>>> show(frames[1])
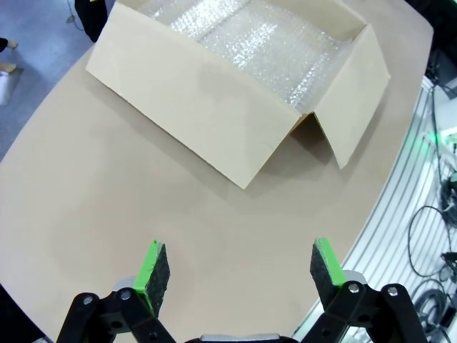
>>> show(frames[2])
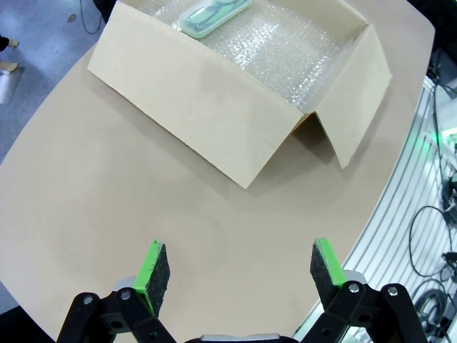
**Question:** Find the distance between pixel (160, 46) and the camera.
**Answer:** 330 mm

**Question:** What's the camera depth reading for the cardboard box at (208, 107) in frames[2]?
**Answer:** 339 mm

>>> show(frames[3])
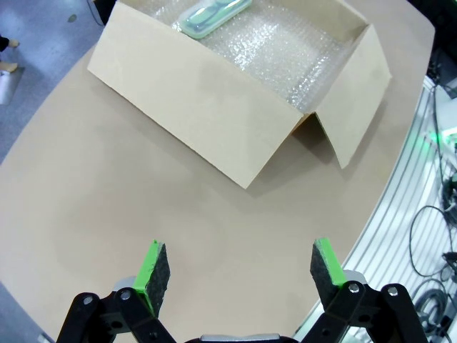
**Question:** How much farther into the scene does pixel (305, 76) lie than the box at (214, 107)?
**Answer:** 84 mm

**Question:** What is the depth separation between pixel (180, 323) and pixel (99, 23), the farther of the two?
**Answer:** 1111 mm

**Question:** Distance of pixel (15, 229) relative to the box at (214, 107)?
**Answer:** 404 mm

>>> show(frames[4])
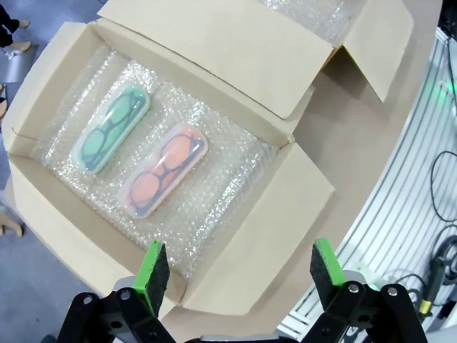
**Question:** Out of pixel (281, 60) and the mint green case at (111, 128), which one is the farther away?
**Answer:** the mint green case at (111, 128)

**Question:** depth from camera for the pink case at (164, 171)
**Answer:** 402 mm

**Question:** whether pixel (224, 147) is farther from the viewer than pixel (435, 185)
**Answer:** no

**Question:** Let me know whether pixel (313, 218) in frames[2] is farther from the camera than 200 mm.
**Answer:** yes

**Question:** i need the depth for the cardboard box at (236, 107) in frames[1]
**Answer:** 330 mm

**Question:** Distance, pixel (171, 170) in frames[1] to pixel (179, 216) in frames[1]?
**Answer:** 69 mm

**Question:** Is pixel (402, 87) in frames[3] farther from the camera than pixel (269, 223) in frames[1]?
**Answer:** yes

